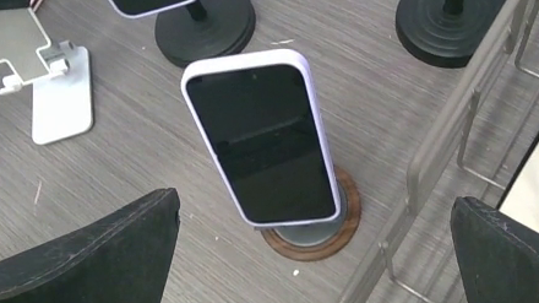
In the image, is the brown stand located at (315, 242) down or up with respect to the phone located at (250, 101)?
Answer:
down
To bring the brown stand located at (315, 242) to the black round-base stand located at (212, 27), is the motion to the right or to the left in the image?
Answer:
left
Taking the brown stand located at (315, 242) as the reference, is the phone closer or farther from the camera's point of view?
Answer:
closer
Tell me if the phone is on the right or left side of the gripper as shown in the photo.
Answer:
left
When the phone is the comparison point, does the black round-base stand located at (212, 27) sit closer to the camera or farther from it?
Answer:
farther
